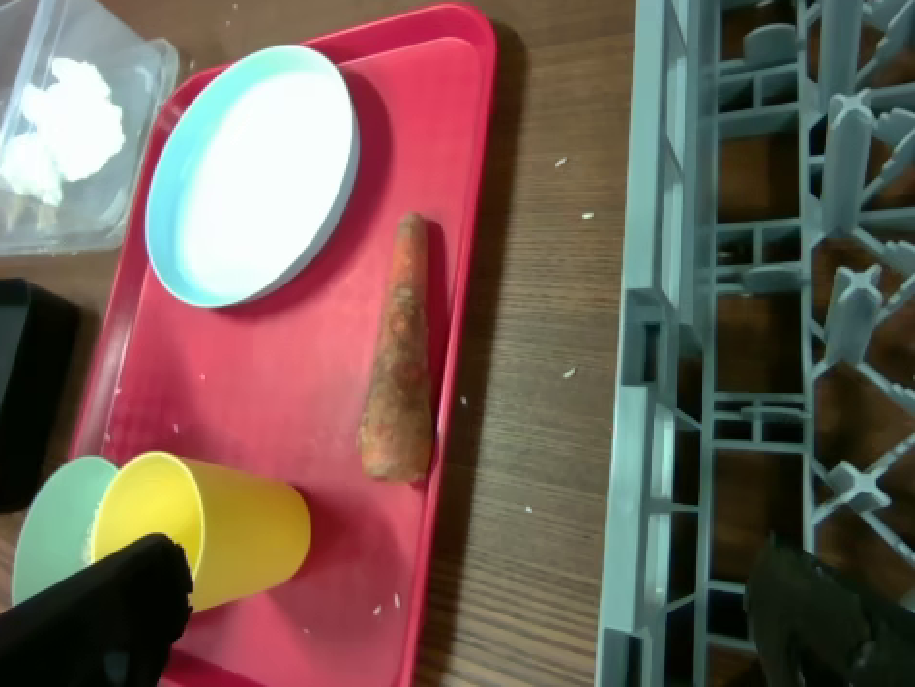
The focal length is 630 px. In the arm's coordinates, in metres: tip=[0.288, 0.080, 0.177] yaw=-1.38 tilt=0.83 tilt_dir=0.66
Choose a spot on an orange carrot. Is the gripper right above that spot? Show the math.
Orange carrot: pixel (395, 428)
Going straight down, the gripper lands at: (607, 548)
Offset right in the image ≈ -0.114 m
Offset up in the image ≈ 0.047 m
Image right, in the arm's axes = (cos(yaw), sin(yaw)) = (cos(-1.38), sin(-1.38)) = (0.190, -0.982)
Image up, in the arm's axes = (-sin(yaw), cos(yaw)) = (0.982, 0.190)
Move = offset right × image right + offset up × image up = -0.114 × (0.190, -0.982) + 0.047 × (0.982, 0.190) = (0.024, 0.121) m
Target = tip + move = (0.288, 0.080) + (0.024, 0.121) = (0.312, 0.201) m
Distance to move = √(0.024² + 0.121²) = 0.123 m
Lined up (within 0.02 m)? 0.123 ≥ 0.02, so no
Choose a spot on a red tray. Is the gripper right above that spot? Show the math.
Red tray: pixel (223, 386)
Going straight down, the gripper lands at: (607, 548)
Offset right in the image ≈ -0.268 m
Offset up in the image ≈ 0.088 m
Image right, in the arm's axes = (cos(yaw), sin(yaw)) = (cos(-1.38), sin(-1.38)) = (0.190, -0.982)
Image up, in the arm's axes = (-sin(yaw), cos(yaw)) = (0.982, 0.190)
Move = offset right × image right + offset up × image up = -0.268 × (0.190, -0.982) + 0.088 × (0.982, 0.190) = (0.035, 0.280) m
Target = tip + move = (0.288, 0.080) + (0.035, 0.280) = (0.323, 0.360) m
Distance to move = √(0.035² + 0.280²) = 0.282 m
Lined up (within 0.02 m)? 0.282 ≥ 0.02, so no
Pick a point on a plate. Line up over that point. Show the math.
Plate: pixel (252, 182)
Going straight down, the gripper lands at: (607, 548)
Offset right in the image ≈ -0.259 m
Offset up in the image ≈ 0.229 m
Image right, in the arm's axes = (cos(yaw), sin(yaw)) = (cos(-1.38), sin(-1.38)) = (0.190, -0.982)
Image up, in the arm's axes = (-sin(yaw), cos(yaw)) = (0.982, 0.190)
Move = offset right × image right + offset up × image up = -0.259 × (0.190, -0.982) + 0.229 × (0.982, 0.190) = (0.176, 0.298) m
Target = tip + move = (0.288, 0.080) + (0.176, 0.298) = (0.464, 0.378) m
Distance to move = √(0.176² + 0.298²) = 0.346 m
Lined up to begin with (within 0.02 m)? 0.346 ≥ 0.02, so no
